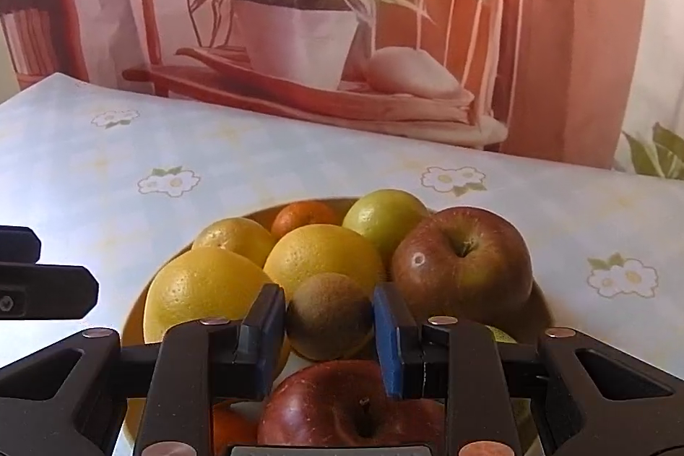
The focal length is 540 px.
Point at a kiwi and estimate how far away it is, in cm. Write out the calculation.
Location: (329, 309)
Edges: (328, 272), (331, 359)
Size in the image = √((331 - 328)² + (359 - 272)²) = 87 px
True size ≈ 2.3 cm
Distance = focal length × true size / size in the image = 540 × 2.3 / 87 = 14.3 cm
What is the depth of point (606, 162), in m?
0.476
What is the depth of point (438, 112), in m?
0.504
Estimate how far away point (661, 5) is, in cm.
37.5
